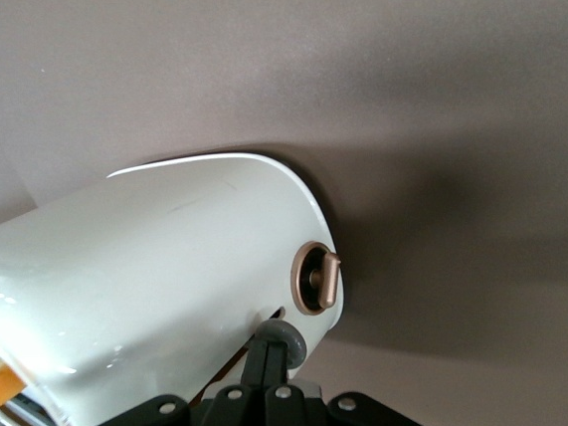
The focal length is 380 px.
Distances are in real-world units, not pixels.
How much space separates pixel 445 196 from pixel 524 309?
7.2 cm

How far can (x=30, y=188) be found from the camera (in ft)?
1.54

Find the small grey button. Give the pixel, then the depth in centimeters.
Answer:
(286, 337), 15.7 centimeters

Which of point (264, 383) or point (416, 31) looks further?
point (416, 31)

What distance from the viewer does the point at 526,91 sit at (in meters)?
0.15

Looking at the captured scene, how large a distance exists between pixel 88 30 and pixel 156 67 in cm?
7.1

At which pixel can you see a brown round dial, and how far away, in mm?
[317, 279], 203 mm

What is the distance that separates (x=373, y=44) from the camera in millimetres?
178

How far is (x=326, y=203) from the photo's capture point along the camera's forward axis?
23.3cm

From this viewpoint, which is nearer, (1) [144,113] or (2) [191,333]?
(2) [191,333]

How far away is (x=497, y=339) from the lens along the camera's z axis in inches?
8.14

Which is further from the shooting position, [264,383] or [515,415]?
[515,415]

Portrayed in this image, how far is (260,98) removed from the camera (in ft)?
0.74

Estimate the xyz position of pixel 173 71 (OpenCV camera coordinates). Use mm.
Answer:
(-72, -93, 255)

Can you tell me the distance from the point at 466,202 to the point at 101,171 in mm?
313

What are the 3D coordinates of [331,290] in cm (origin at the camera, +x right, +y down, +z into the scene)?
(2.5, 4.0, 19.9)

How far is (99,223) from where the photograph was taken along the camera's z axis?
0.563 feet

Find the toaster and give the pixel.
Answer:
(164,272)

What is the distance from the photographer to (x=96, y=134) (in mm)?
338

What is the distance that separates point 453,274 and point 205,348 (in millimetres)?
137
